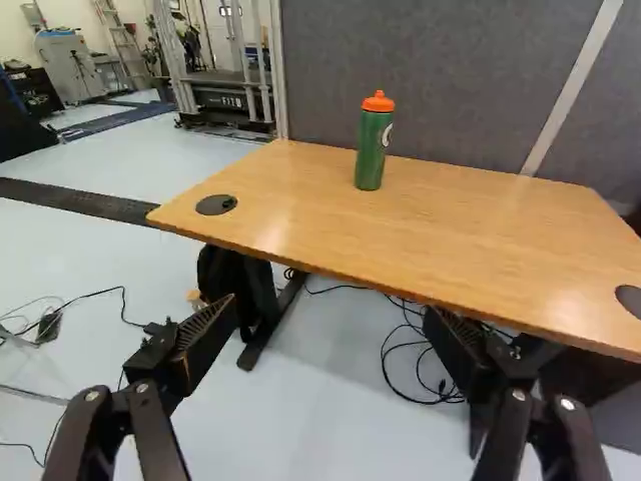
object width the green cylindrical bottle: 6.9 cm.
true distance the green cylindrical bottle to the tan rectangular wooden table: 25.5 cm.
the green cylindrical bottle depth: 56.5 cm.
